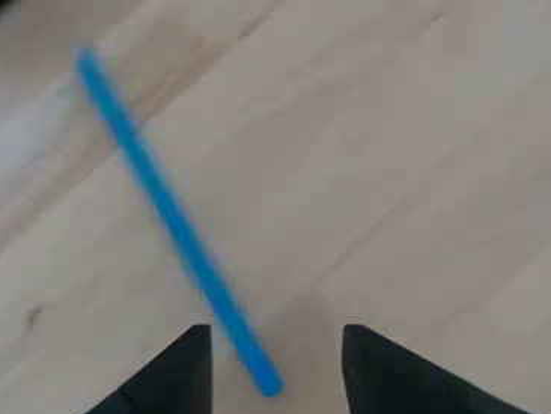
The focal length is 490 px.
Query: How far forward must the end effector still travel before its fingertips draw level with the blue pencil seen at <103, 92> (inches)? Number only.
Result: 4.7
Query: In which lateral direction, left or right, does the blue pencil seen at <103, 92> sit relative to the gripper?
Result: left
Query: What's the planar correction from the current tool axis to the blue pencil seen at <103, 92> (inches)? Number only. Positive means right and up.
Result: [-2.6, 2.1]
